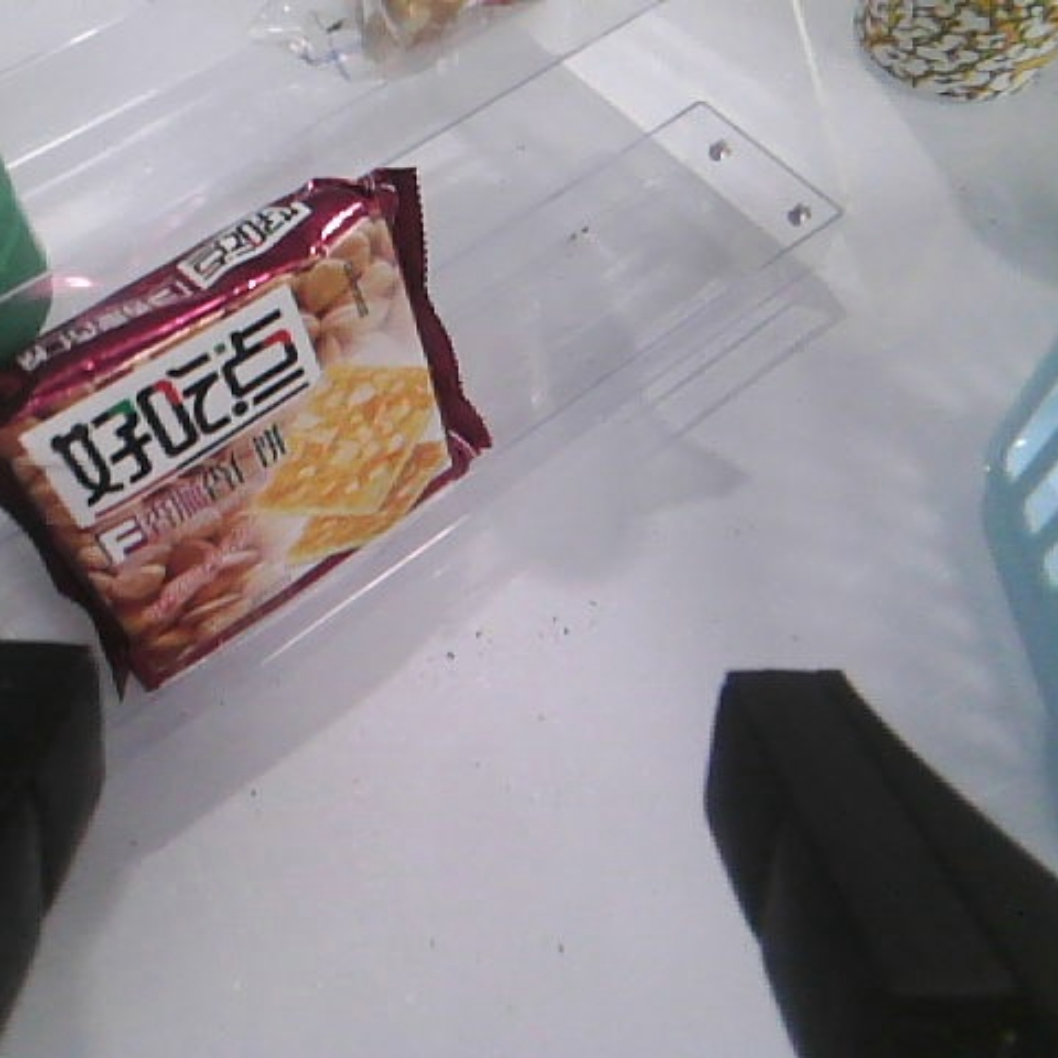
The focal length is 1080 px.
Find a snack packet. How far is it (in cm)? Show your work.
Pixel: (230, 424)
Opposite edges: (40, 549), (428, 301)
Size in pixels = √((428 - 40)² + (549 - 301)²) = 460 px
Actual size ≈ 13.3 cm
Depth = focal length · actual size / size in pixels = 1080 · 13.3 / 460 = 31.2 cm
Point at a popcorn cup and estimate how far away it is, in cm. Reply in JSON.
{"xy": [955, 49], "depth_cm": 45.6}
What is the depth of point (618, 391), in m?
0.414
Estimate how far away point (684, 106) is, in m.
0.482
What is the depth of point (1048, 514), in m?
0.341
